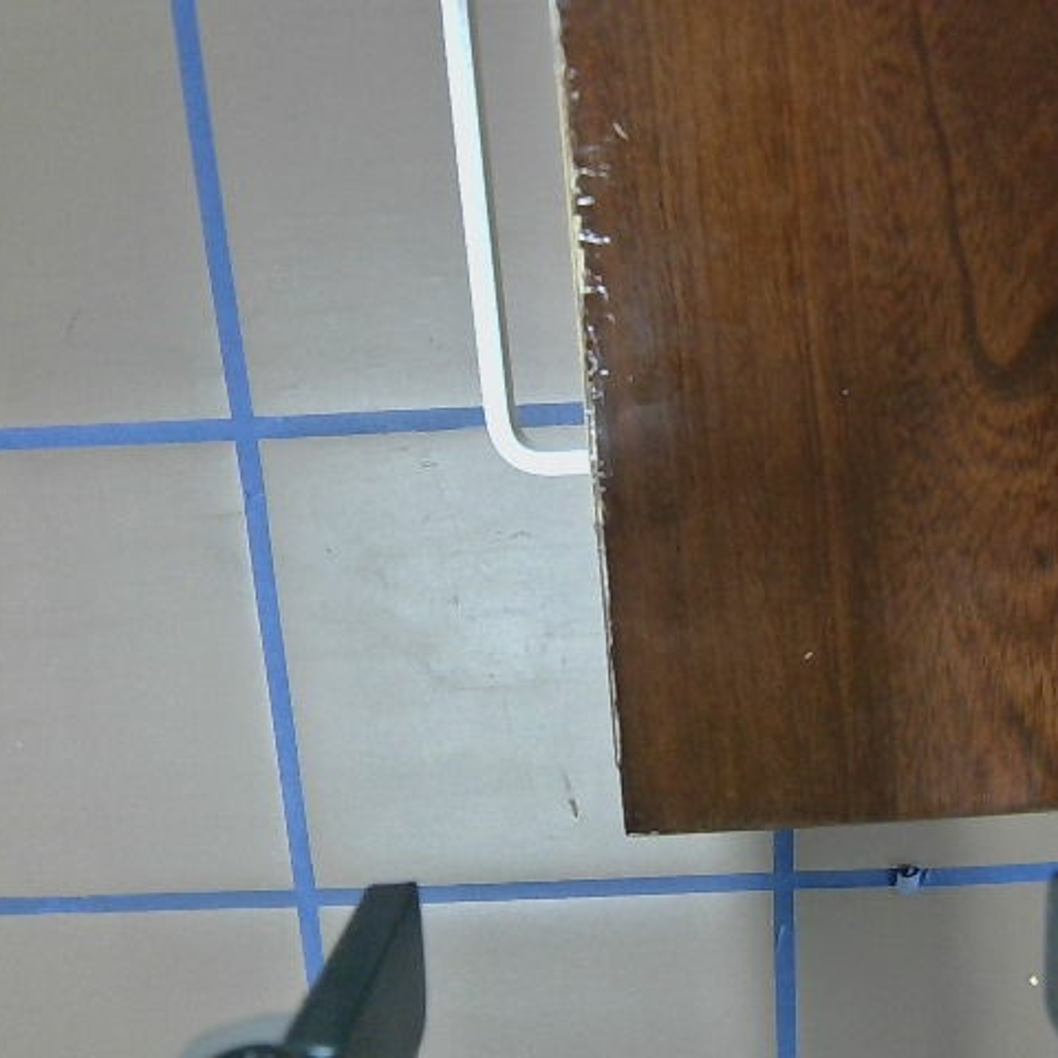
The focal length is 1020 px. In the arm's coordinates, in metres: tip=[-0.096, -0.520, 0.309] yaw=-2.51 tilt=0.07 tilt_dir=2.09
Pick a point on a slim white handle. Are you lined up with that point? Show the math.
Slim white handle: pixel (532, 461)
Where the gripper would land: (701, 677)
Gap right in the image ≈ -0.049 m
Gap up in the image ≈ 0.052 m
Image right, in the arm's axes = (cos(yaw), sin(yaw)) = (cos(-2.51), sin(-2.51)) = (-0.807, -0.590)
Image up, in the arm's axes = (-sin(yaw), cos(yaw)) = (0.590, -0.807)
Move = gap right · image right + gap up · image up = -0.049 · (-0.807, -0.590) + 0.052 · (0.590, -0.807) = (0.070, -0.013) m
Goal = tip + move = (-0.096, -0.520) + (0.070, -0.013) = (-0.026, -0.533) m
Distance to move = √(0.070² + (-0.013)²) = 0.071 m
Lined up (within 0.02 m)? 0.071 ≥ 0.02, so no
